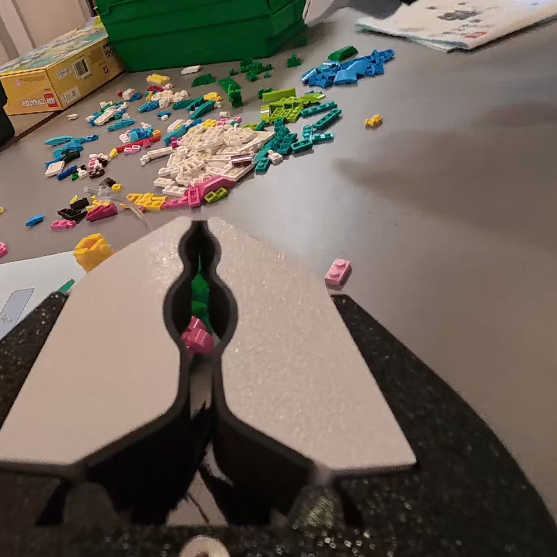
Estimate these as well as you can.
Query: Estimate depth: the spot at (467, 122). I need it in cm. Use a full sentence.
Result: The range from the camera to the spot at (467, 122) is 34.9 centimetres.
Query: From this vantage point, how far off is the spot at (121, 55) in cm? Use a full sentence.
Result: Looking through the camera, the spot at (121, 55) is about 66.5 centimetres away.
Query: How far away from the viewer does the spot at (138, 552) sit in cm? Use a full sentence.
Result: In this image, the depth of the spot at (138, 552) is roughly 5.0 centimetres.
